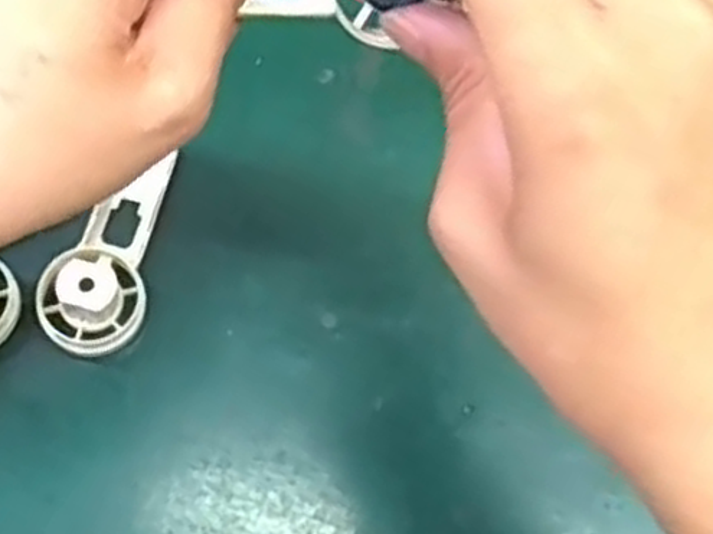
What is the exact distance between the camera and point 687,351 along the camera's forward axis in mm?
226

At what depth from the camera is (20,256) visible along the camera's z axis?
1.288 feet

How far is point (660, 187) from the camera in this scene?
217mm

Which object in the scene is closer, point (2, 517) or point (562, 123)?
point (562, 123)

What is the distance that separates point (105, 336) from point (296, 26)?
0.528 feet

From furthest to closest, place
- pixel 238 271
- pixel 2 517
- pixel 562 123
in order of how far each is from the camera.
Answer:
pixel 238 271
pixel 2 517
pixel 562 123

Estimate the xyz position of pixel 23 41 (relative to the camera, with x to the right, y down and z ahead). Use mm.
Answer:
(-67, -45, 209)

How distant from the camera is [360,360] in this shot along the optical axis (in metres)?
0.41

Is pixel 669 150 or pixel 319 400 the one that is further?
pixel 319 400

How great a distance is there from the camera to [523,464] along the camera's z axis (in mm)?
402

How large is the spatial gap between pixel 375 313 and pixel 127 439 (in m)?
0.11

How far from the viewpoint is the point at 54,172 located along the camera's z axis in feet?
0.72

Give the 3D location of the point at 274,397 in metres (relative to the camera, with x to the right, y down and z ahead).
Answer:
(-0.031, 0.049, 0.399)

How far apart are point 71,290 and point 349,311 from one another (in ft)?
0.35

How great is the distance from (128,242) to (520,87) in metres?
0.23

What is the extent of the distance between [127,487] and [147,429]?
0.02 meters

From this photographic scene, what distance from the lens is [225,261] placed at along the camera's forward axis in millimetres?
414

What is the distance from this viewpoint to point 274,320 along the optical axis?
0.41 meters

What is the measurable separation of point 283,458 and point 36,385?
3.76 inches

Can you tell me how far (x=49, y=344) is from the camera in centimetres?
39.3

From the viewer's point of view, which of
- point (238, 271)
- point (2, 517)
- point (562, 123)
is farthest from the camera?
point (238, 271)

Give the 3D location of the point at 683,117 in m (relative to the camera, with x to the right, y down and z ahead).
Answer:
(0.065, -0.030, 0.218)
